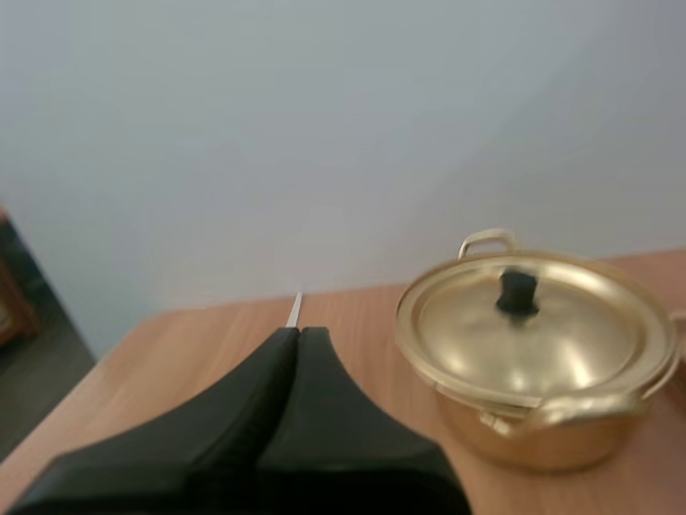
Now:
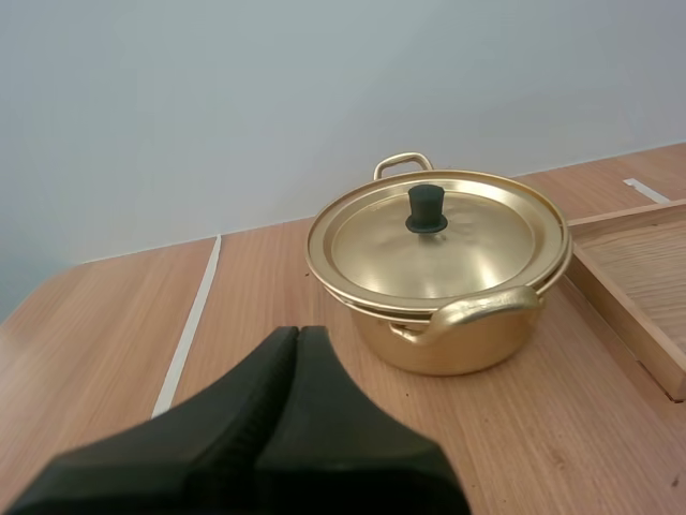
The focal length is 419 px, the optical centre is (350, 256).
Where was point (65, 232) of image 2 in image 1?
[164, 279]
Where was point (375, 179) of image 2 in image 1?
[462, 256]
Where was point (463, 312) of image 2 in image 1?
[565, 413]
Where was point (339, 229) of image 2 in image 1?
[425, 304]
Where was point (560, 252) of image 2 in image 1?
[665, 356]
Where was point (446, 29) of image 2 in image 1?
[535, 115]
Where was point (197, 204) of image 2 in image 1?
[283, 263]
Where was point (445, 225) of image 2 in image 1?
[536, 312]
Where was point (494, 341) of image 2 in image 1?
[590, 442]
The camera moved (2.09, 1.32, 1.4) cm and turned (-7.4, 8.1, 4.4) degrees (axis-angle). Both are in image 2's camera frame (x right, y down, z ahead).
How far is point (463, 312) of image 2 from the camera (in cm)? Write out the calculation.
Same point in image 1: (565, 413)
Lens distortion: small
Corrected for the turn = (565, 413) rotated by (7.4, -8.1, -4.4) degrees = (497, 334)
Disparity in x = 497 − 463 = 34 px
Pixels from centre = 497 − 350 = 147 px
Depth = (focal length × move right − pixels from centre × move ahead) / disparity = (419 × 2.09 − 147 × 1.4) / 34 = (875.71 − 205.8) / 34 = 669.91 / 34 = 19.7 cm
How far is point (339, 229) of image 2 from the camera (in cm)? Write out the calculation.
Same point in image 1: (425, 304)
Lens distortion: small
Corrected for the turn = (425, 304) rotated by (7.4, -8.1, -4.4) degrees = (366, 246)
Disparity in x = 366 − 339 = 27 px
Pixels from centre = 366 − 350 = 16 px
Depth = (focal length × move right − pixels from centre × move ahead) / disparity = (419 × 2.09 − 16 × 1.4) / 27 = (875.71 − 22.4) / 27 = 853.31 / 27 = 31.6 cm
